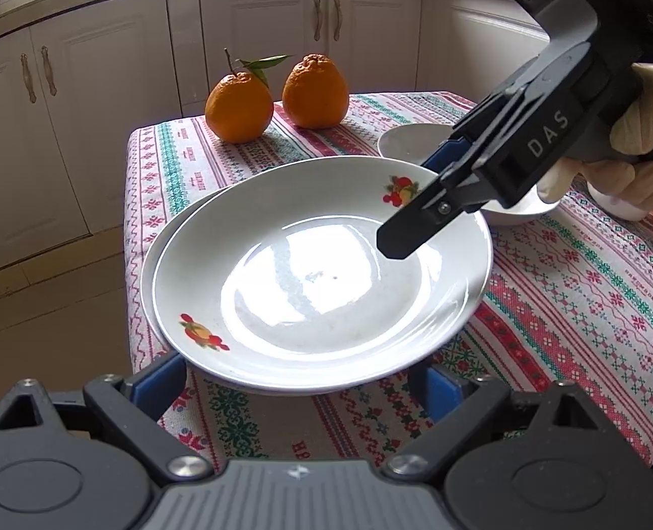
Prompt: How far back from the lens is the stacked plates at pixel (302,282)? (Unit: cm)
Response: 20.5 cm.

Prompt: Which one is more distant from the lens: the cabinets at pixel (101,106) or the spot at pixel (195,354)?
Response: The cabinets at pixel (101,106).

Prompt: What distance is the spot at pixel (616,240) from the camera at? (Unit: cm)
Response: 29.7 cm.

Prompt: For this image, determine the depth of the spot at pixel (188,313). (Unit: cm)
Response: 17.1 cm.

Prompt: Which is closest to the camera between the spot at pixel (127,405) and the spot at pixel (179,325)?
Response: The spot at pixel (127,405).

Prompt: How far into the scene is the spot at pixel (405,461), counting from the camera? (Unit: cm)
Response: 6.3 cm.

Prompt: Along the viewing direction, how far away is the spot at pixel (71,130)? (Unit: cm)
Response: 80.1 cm.

